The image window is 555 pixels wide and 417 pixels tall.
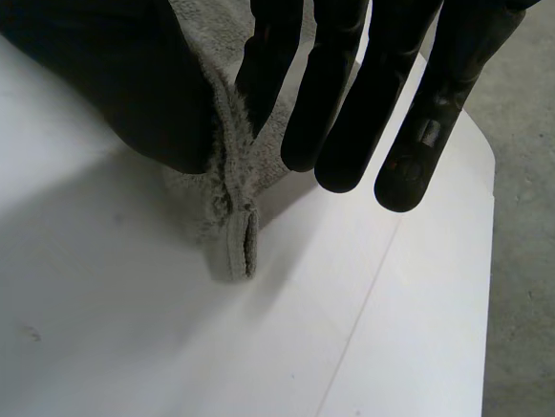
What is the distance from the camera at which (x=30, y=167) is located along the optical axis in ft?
0.515

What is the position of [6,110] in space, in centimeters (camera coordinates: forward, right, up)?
(16.0, -11.6, 4.2)

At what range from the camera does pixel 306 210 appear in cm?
25.0

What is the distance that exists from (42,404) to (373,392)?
16.9 cm

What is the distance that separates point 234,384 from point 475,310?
0.254 metres

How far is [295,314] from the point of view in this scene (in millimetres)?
209

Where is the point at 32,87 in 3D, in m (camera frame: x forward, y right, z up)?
(0.171, -0.112, 0.055)

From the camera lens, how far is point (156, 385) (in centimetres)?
15.1

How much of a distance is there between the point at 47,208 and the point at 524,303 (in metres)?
0.886

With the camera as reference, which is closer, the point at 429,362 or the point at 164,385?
the point at 164,385

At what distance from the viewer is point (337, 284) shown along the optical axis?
0.239m

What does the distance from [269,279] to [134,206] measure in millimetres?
81

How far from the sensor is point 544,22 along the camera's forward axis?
0.518 metres

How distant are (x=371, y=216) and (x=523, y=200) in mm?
519

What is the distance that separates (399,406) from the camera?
22.9 centimetres

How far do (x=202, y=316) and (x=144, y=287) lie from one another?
3.0 cm

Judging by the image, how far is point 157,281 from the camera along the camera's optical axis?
169 millimetres

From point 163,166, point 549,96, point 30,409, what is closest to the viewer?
point 30,409

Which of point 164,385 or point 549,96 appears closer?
point 164,385

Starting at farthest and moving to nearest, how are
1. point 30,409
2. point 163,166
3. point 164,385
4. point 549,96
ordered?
1. point 549,96
2. point 163,166
3. point 164,385
4. point 30,409

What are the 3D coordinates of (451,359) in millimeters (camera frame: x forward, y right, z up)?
(281, 131, -113)

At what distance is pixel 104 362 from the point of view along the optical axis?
0.472 ft
